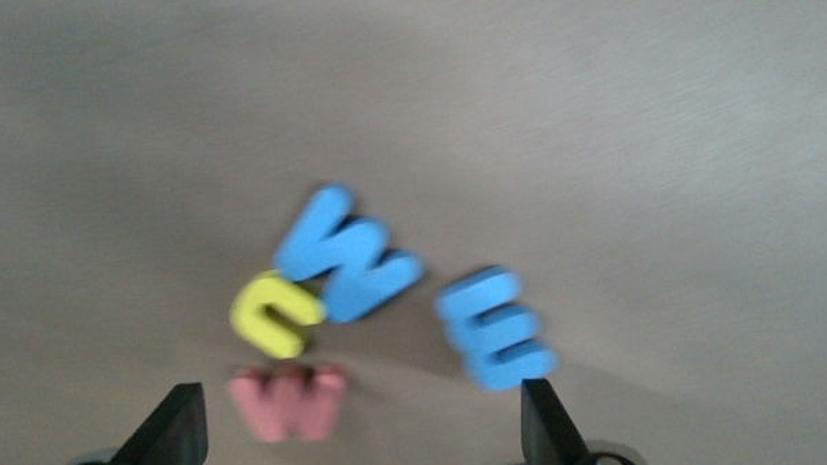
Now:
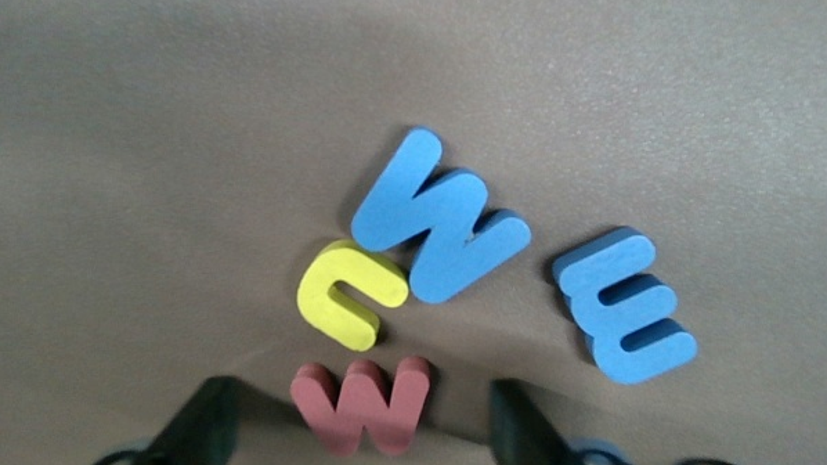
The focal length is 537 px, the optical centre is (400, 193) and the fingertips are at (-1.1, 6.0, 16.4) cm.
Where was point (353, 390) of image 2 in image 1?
[282, 389]
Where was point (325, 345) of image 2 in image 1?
[261, 352]
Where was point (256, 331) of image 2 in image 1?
[205, 340]
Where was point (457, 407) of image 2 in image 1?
[365, 403]
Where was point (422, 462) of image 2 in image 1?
[338, 447]
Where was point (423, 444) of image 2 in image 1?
[339, 433]
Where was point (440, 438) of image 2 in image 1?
[352, 428]
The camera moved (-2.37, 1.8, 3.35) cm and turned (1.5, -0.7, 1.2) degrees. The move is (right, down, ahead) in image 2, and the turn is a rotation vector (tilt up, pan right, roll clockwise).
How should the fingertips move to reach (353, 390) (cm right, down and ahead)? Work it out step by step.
Match in image 1: (282, 389)
Lens distortion: small
With the camera's turn undone = (282, 389) rotated by (-1.5, 0.7, -1.2) degrees = (292, 407)
Parallax in x = 292 - 353 = -61 px
Pixels from centre = 292 - 400 = -108 px
Depth = (focal length * move right - pixels from centre * move ahead) / parallax = (537 * (-2.37) - (-108) * 3.35) / (-61) = (-1272.69 - (-361.8)) / (-61) = -910.89 / (-61) = 14.9 cm
Right of the camera = (x - centre x) * depth / focal length = (353 - 400) * 14.9 / 537 = -1.3 cm
Down from the camera = (y - centre y) * depth / focal length = (390 - 193) * 14.9 / 537 = 5.5 cm
From the fingertips = (right, down, depth) - fingertips = (-1.3, 5.5, 14.9) - (-1.1, 6.0, 16.4) = (-0.2, -0.5, -1.5) cm
Between the fingers? yes
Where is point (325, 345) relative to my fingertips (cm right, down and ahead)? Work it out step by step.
Match in image 1: (261, 352)
Lens distortion: small
With the camera's turn undone = (261, 352) rotated by (-1.5, 0.7, -1.2) degrees = (270, 370)
Parallax in x = 270 - 325 = -55 px
Pixels from centre = 270 - 400 = -130 px
Depth = (focal length * move right - pixels from centre * move ahead) / parallax = (537 * (-2.37) - (-130) * 3.35) / (-55) = (-1272.69 - (-435.5)) / (-55) = -837.19 / (-55) = 15.2 cm
Right of the camera = (x - centre x) * depth / focal length = (325 - 400) * 15.2 / 537 = -2.1 cm
Down from the camera = (y - centre y) * depth / focal length = (345 - 193) * 15.2 / 537 = 4.3 cm
From the fingertips = (right, down, depth) - fingertips = (-2.1, 4.3, 15.2) - (-1.1, 6.0, 16.4) = (-1.0, -1.7, -1.2) cm
Between the fingers? maybe
